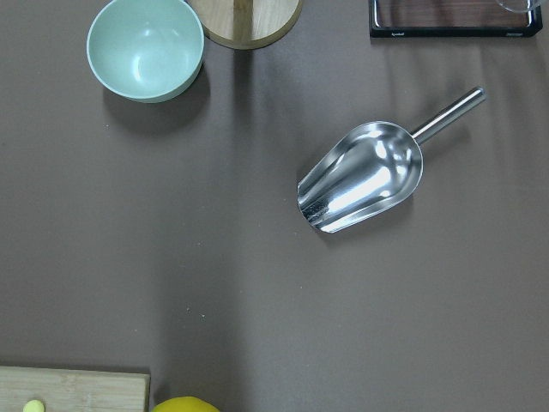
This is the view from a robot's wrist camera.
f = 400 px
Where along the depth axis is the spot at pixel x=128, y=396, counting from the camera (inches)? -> 17.0
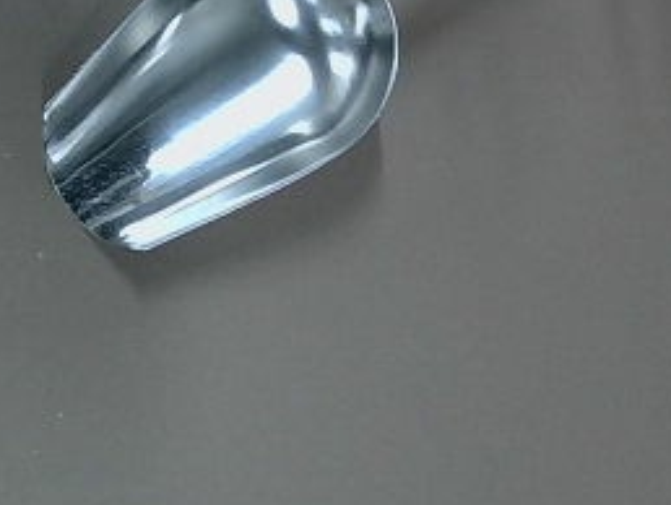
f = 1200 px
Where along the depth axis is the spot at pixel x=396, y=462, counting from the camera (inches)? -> 19.4
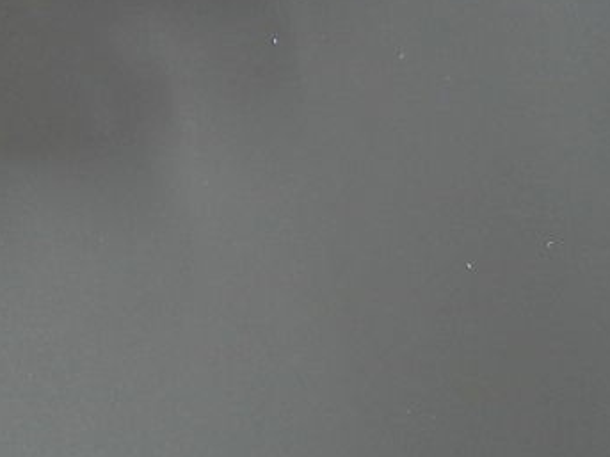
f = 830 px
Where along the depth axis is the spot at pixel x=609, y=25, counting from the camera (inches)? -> 15.1
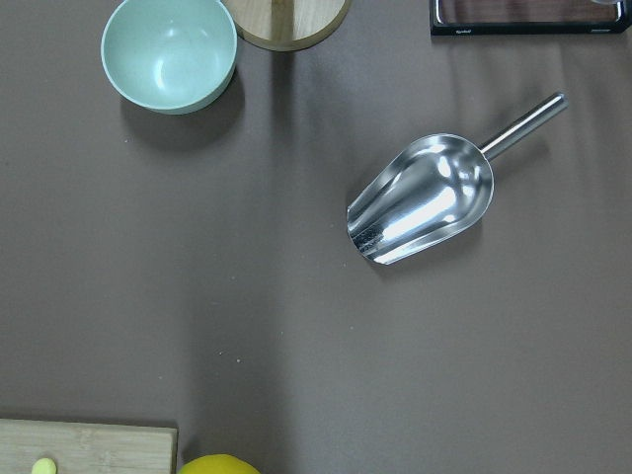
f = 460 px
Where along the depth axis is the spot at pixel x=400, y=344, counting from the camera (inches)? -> 17.9
